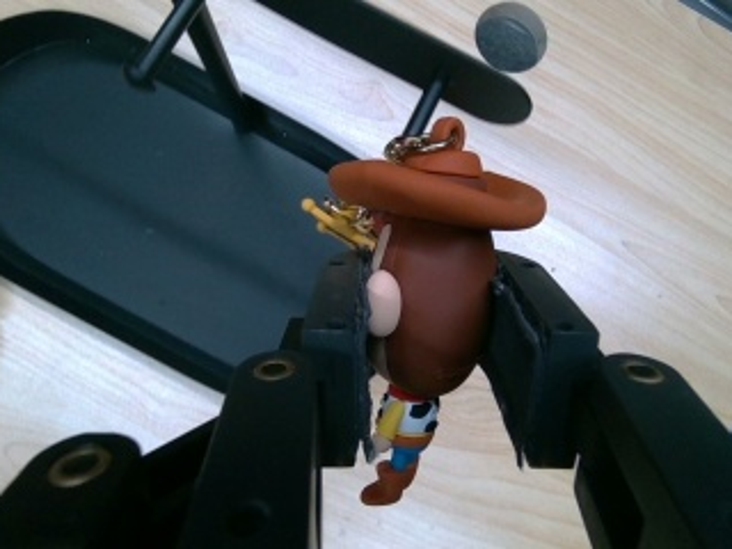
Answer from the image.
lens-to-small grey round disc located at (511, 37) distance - 325 millimetres
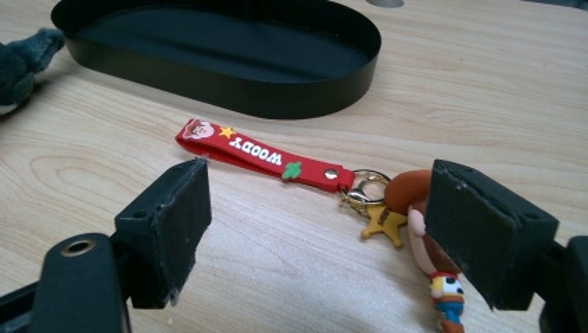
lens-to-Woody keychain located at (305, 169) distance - 175 millimetres
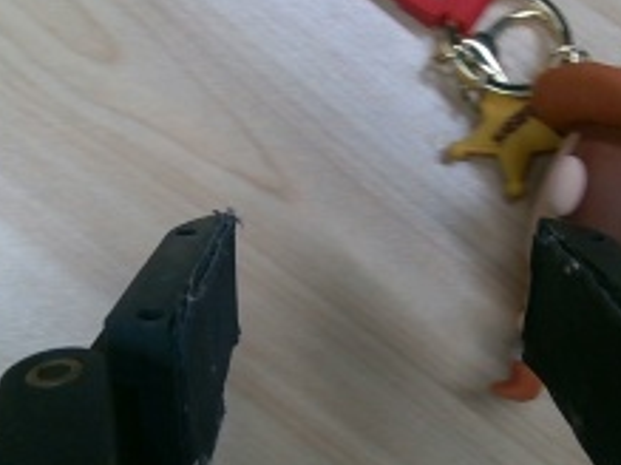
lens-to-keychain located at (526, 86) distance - 138 millimetres
